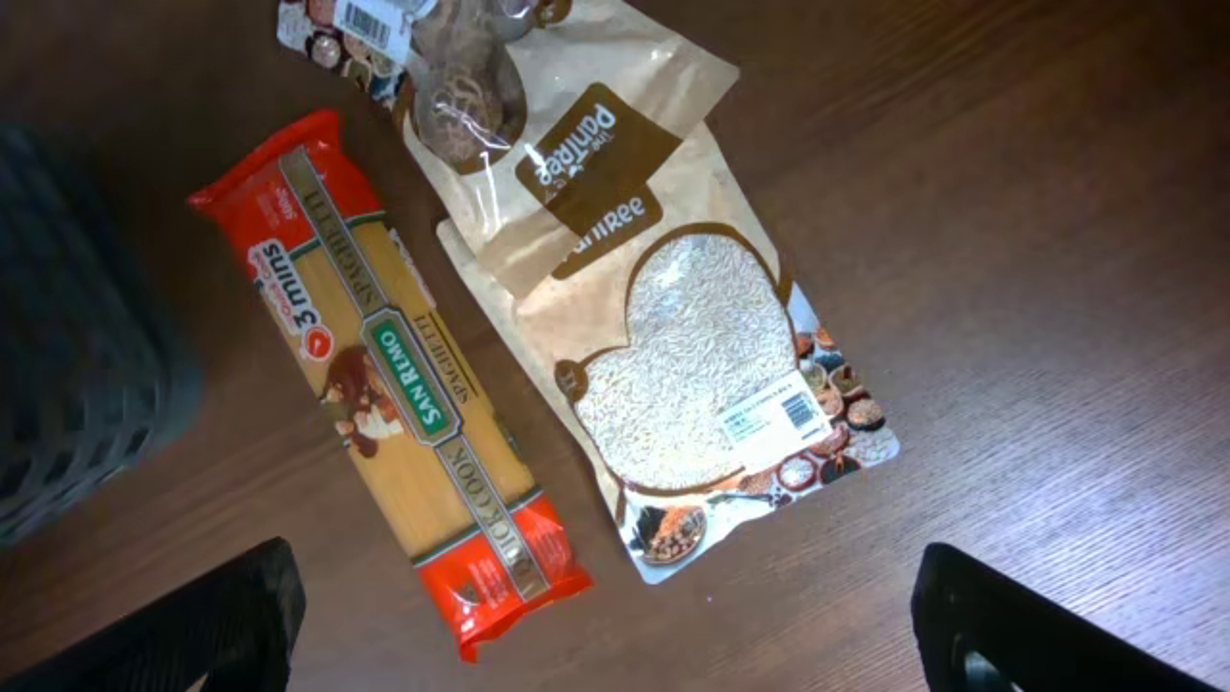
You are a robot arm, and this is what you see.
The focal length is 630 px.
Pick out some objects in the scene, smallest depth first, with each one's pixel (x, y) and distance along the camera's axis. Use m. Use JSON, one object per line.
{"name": "dark plastic basket", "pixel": [97, 375], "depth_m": 0.306}
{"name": "bag of white grains", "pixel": [529, 120], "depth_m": 0.323}
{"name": "bag of white grains", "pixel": [704, 395], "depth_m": 0.330}
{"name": "red pasta packet", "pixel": [419, 427], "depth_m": 0.340}

